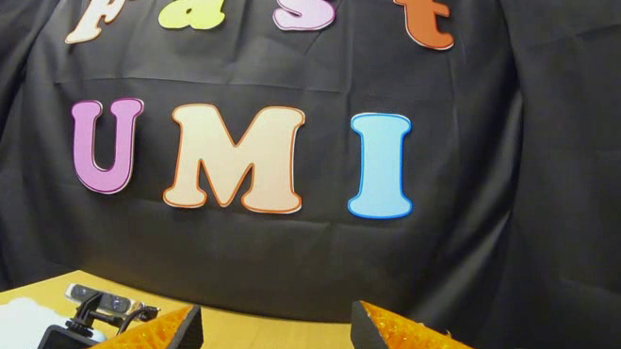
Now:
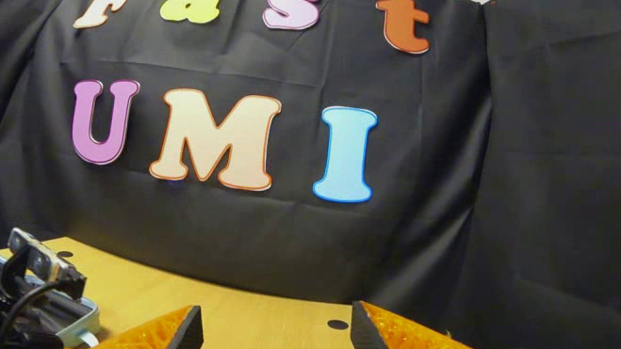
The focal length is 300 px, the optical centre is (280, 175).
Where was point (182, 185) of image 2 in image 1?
[202, 213]
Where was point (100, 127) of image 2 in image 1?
[104, 152]
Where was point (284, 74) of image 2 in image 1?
[304, 81]
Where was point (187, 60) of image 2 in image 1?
[195, 72]
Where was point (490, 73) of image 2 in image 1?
[517, 68]
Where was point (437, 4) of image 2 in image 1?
out of view
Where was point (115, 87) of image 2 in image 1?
[116, 106]
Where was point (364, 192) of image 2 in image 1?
[403, 206]
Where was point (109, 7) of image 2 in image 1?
[103, 19]
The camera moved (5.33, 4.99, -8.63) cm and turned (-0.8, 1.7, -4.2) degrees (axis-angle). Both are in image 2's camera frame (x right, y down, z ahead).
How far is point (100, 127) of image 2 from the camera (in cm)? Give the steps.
In image 1: (104, 152)
Lens distortion: too large to triangulate
Depth ≈ 87.9 cm
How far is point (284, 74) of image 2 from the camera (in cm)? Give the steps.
In image 1: (304, 81)
Lens distortion: too large to triangulate
Depth ≈ 88.7 cm
